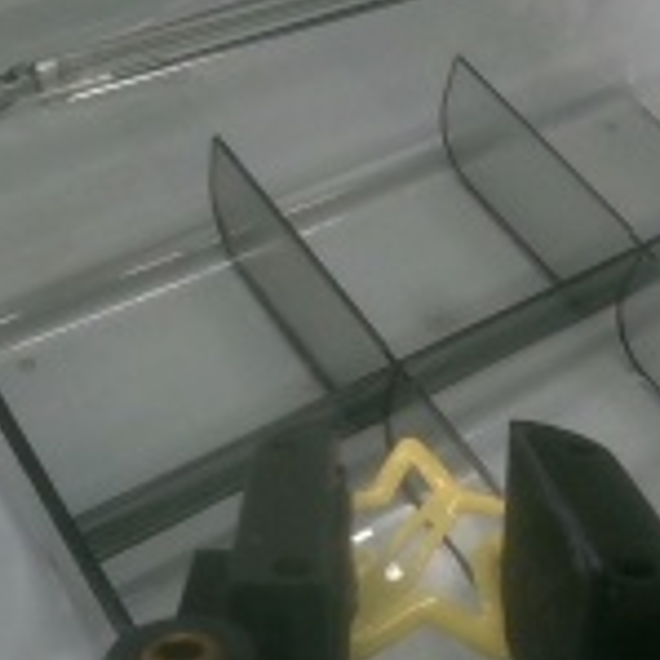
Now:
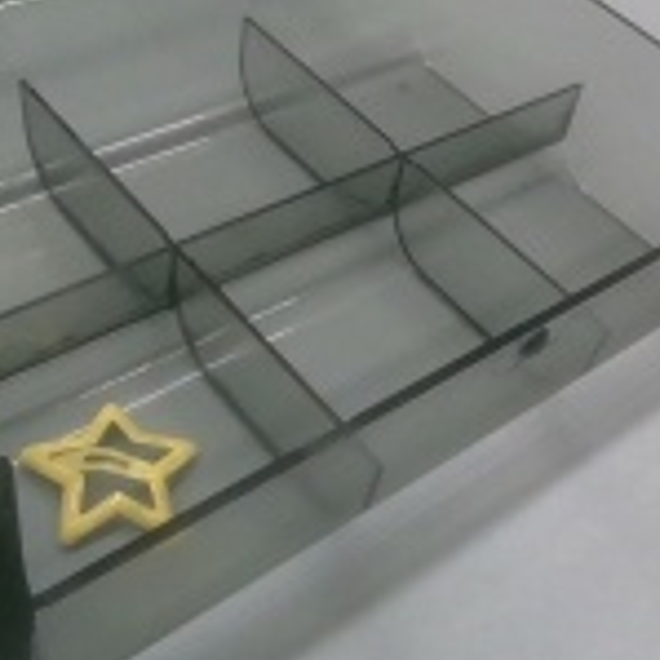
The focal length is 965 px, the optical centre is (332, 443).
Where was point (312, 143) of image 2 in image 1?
[519, 205]
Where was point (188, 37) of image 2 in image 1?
[376, 61]
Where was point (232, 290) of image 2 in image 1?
[444, 400]
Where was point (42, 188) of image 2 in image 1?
[226, 255]
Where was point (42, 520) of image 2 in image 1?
out of view
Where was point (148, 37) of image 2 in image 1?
[332, 59]
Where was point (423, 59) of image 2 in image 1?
[634, 94]
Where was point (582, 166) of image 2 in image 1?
out of view
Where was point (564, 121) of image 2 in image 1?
out of view
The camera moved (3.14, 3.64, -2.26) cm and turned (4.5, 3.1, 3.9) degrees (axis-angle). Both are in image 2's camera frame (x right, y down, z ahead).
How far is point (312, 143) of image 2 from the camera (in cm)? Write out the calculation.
In image 1: (519, 205)
Lens distortion: small
Corrected for the turn = (519, 205) rotated by (-4.5, -3.1, -3.9) degrees = (449, 276)
Parallax in x = 449 - 312 = 137 px
Pixels from centre = 449 - 332 = 117 px
Depth = (focal length * move right - pixels from centre * move ahead) / parallax = (965 * 3.14 - 117 * (-2.26)) / 137 = (3030.1 - (-264.42)) / 137 = 3294.52 / 137 = 24.0 cm
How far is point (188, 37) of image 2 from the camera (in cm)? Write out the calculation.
In image 1: (376, 61)
Lens distortion: small
Corrected for the turn = (376, 61) rotated by (-4.5, -3.1, -3.9) degrees = (300, 146)
Parallax in x = 300 - 188 = 112 px
Pixels from centre = 300 - 332 = -32 px
Depth = (focal length * move right - pixels from centre * move ahead) / parallax = (965 * 3.14 - (-32) * (-2.26)) / 112 = (3030.1 - 72.32) / 112 = 2957.78 / 112 = 26.4 cm
